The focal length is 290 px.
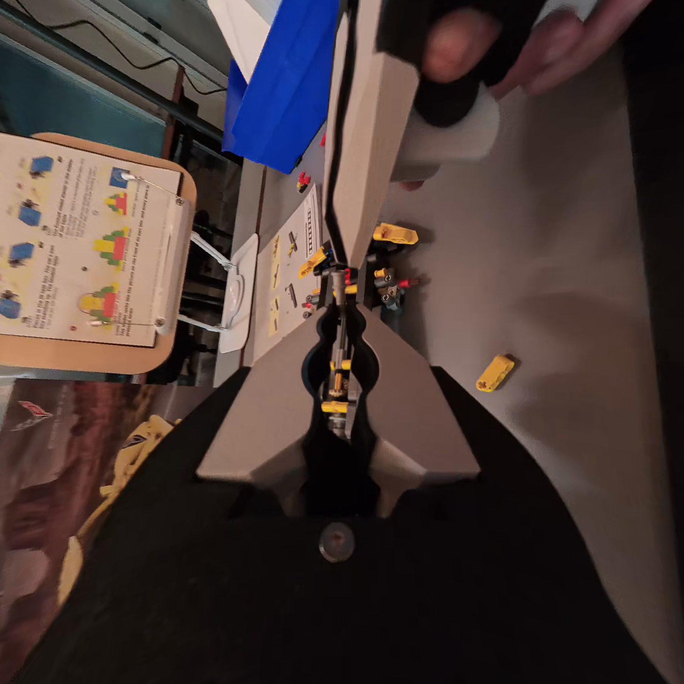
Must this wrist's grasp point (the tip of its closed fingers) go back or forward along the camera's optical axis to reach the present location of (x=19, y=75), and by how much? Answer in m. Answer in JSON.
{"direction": "forward", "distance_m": 2.849}

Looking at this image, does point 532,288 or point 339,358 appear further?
point 339,358

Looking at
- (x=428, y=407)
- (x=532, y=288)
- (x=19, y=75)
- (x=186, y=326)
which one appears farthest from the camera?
(x=19, y=75)

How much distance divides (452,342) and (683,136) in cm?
12.8

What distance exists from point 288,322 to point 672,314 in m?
0.337

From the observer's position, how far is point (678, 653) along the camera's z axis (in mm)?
103

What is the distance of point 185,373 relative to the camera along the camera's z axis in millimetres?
3354

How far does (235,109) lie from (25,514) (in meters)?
0.587

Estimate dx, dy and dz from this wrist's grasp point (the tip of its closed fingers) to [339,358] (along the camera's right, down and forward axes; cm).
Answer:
(-0.2, 2.7, 6.9)

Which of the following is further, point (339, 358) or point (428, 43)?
point (339, 358)

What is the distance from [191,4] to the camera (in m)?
3.824

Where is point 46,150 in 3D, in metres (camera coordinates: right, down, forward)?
(-0.428, -0.277, 0.416)

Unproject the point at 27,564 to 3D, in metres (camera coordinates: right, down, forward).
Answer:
(-0.311, 0.220, 0.284)

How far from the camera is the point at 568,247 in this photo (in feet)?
0.489

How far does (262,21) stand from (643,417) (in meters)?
0.595

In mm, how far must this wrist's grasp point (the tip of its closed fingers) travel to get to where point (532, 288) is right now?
107

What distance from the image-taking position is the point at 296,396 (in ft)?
0.278

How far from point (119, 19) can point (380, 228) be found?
5.588 metres

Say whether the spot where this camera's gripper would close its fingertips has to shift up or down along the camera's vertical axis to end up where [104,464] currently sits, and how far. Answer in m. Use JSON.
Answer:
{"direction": "down", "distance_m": 0.159}

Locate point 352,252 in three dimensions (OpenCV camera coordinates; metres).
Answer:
(0.004, -0.036, 0.116)

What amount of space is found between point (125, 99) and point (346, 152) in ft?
16.463

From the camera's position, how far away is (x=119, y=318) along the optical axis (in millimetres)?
414

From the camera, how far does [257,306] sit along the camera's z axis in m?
0.487

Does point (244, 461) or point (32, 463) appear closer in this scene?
point (244, 461)

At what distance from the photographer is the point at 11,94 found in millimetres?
3002

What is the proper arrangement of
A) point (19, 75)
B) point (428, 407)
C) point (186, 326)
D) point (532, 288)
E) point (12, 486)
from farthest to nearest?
point (19, 75), point (186, 326), point (12, 486), point (532, 288), point (428, 407)

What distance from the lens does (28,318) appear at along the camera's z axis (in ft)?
1.272
